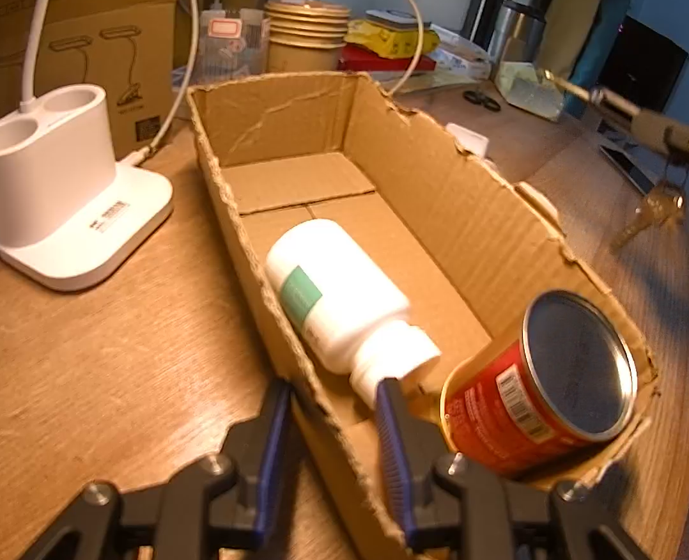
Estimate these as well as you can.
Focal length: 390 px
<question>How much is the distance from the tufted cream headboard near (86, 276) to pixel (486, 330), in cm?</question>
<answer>not in the image</answer>
<question>how far away is pixel (551, 420) from the camera in this shot
[cm]</question>
<answer>9.8 cm</answer>
<question>distance camera the red can
[cm]</question>
<answer>10.0 cm</answer>
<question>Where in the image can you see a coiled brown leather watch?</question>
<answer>can't see any coiled brown leather watch</answer>
<question>Any open cardboard box in view?</question>
<answer>yes</answer>
<question>Can you tell how far pixel (592, 70) is from the camera, in cm?</question>
<answer>89.4 cm</answer>
